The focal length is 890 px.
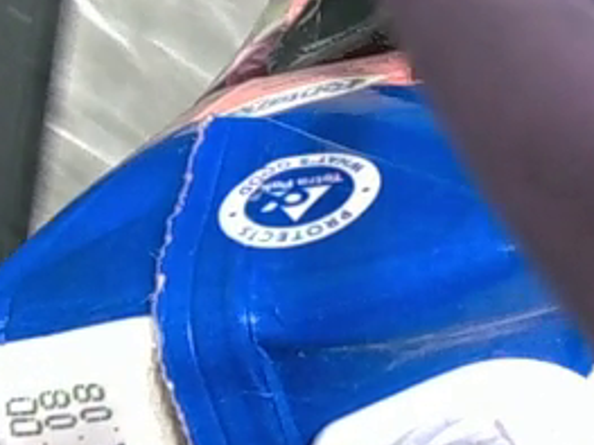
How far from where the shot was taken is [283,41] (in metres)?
0.171

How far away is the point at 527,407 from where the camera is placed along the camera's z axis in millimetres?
64

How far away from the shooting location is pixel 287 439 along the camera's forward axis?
2.77 inches

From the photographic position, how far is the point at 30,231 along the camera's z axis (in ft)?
1.240

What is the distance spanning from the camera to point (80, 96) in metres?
0.372
